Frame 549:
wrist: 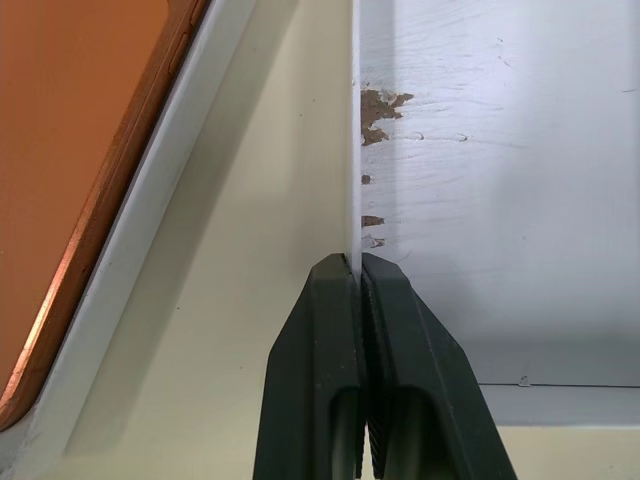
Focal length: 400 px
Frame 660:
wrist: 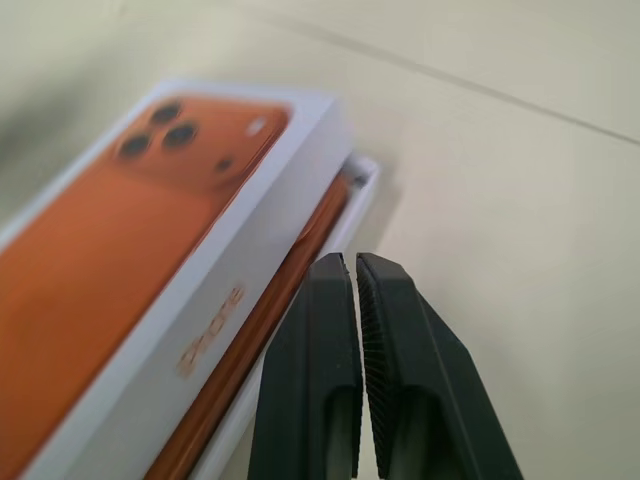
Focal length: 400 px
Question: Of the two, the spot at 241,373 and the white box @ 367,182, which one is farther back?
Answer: The white box @ 367,182.

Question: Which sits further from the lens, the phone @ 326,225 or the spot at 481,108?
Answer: The spot at 481,108.

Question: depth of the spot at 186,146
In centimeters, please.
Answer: 14.3 cm.

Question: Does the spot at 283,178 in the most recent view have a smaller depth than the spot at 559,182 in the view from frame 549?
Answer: No.

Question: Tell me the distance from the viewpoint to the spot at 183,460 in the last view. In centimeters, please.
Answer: 11.1 cm.

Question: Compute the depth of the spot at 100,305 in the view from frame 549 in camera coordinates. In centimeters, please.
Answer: 9.5 cm.

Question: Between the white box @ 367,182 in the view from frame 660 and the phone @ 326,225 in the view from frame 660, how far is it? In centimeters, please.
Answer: 3.7 cm.

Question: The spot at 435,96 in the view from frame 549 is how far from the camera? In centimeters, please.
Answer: 11.5 cm.

